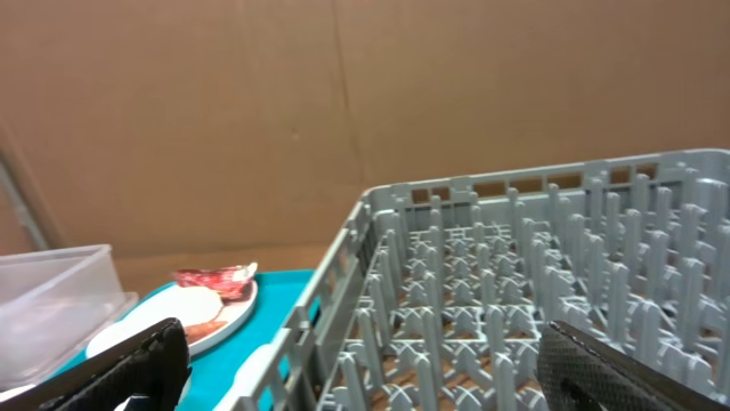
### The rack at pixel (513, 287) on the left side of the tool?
No.

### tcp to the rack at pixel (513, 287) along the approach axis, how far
0.27 metres.

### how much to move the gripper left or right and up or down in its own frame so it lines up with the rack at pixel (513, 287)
Right by 0.17 metres; down by 0.19 metres.

